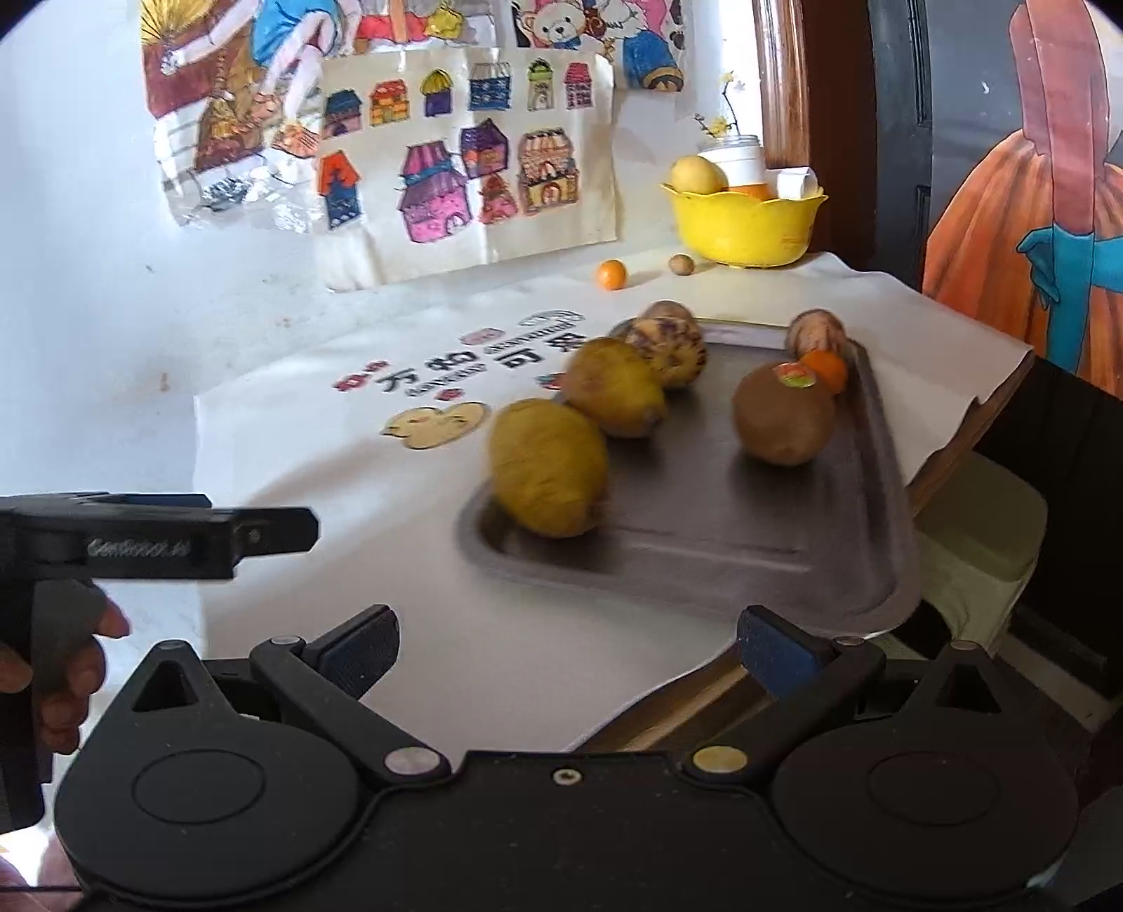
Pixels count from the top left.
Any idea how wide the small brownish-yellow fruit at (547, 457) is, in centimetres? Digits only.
5.2
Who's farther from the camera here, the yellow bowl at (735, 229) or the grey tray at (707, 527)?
yellow bowl
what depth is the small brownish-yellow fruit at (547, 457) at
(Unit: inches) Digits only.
8.6
